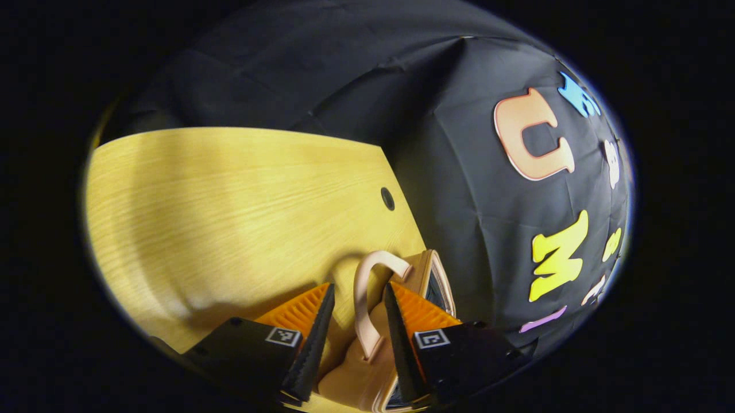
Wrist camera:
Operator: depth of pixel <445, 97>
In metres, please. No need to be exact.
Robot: Roughly 0.35 m.
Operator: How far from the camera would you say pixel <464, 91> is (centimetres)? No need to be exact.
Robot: Roughly 33 cm.
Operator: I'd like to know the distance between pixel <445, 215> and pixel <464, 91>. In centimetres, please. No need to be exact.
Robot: Roughly 39 cm.
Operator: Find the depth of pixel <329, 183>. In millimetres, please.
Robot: Roughly 213 mm.
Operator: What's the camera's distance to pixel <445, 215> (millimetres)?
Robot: Roughly 457 mm.
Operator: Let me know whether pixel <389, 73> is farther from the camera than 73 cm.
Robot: Nope.
